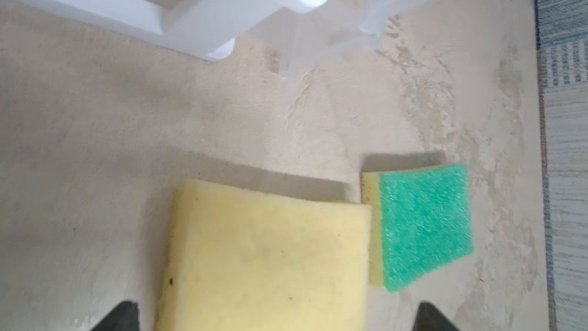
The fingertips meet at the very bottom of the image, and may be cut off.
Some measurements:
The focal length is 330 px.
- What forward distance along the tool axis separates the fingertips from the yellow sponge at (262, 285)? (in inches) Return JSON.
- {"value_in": 1.7}
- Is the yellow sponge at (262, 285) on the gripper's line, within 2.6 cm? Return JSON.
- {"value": false}
